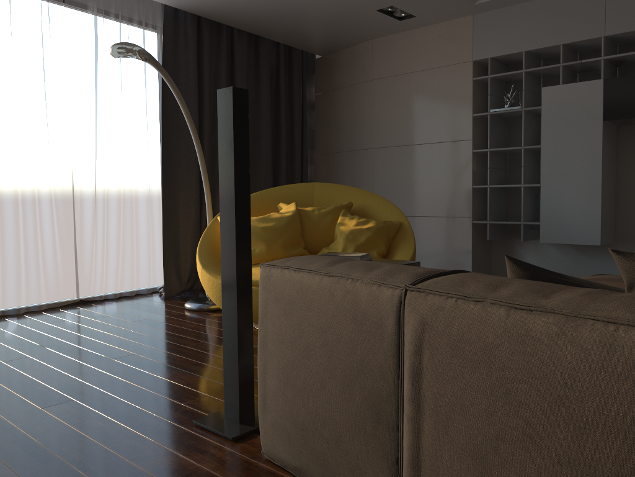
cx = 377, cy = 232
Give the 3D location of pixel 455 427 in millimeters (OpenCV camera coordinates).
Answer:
(158, 392, 1105)

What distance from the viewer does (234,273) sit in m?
2.02

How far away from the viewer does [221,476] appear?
1699mm

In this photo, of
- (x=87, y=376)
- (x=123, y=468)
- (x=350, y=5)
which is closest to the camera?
(x=123, y=468)

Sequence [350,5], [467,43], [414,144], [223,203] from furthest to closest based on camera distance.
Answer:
[414,144]
[467,43]
[350,5]
[223,203]

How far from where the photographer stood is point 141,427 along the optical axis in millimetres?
2068

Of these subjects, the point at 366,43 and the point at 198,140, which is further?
the point at 366,43

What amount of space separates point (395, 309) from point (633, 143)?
3.87 m

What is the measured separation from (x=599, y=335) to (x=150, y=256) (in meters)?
4.81

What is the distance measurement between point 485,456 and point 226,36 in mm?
5215

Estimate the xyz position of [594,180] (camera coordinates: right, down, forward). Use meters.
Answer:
(1.69, -0.41, 4.26)

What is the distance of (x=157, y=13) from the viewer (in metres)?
5.06

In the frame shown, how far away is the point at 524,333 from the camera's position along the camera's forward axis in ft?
3.29

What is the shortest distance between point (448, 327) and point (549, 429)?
0.28 m

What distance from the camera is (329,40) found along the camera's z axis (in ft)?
18.4

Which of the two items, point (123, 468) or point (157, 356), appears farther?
point (157, 356)

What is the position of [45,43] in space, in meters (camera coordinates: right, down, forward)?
(-2.59, -1.48, 4.27)

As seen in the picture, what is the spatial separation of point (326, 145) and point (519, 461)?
551 cm

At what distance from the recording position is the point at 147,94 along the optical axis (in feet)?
16.6

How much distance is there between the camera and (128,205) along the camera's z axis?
4878 mm

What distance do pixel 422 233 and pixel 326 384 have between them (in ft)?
12.9

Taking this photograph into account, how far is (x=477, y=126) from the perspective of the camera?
4984mm

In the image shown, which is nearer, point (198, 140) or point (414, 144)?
point (198, 140)
